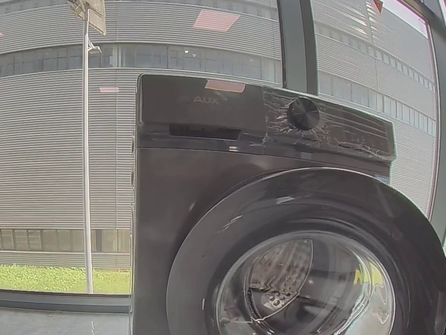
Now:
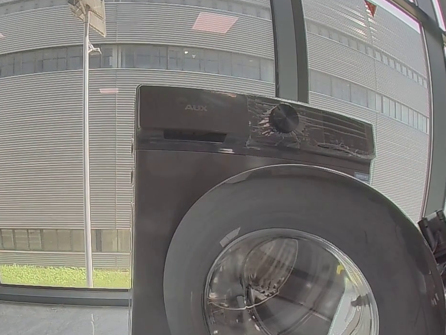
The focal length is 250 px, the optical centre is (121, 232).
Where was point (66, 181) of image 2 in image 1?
[65, 181]
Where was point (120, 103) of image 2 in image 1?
[120, 102]
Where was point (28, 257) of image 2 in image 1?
[27, 257]
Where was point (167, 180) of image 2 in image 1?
[173, 183]
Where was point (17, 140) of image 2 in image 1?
[13, 139]
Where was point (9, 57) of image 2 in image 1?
[8, 56]
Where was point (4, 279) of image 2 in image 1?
[0, 283]
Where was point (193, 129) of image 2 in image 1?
[202, 124]
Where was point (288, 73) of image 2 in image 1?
[296, 72]
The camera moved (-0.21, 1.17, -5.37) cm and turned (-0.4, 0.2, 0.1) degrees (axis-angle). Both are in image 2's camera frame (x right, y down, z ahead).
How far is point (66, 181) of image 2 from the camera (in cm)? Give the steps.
In image 1: (65, 181)
Lens distortion: small
Corrected for the turn = (65, 181) rotated by (0.4, -0.2, -0.1) degrees = (64, 179)
Shift in x = 64 − 66 = -2 px, too small to triangulate
Depth ≈ 113.0 cm
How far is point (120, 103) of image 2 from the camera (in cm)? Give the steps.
In image 1: (120, 102)
Lens distortion: too large to triangulate
Depth ≈ 102.4 cm
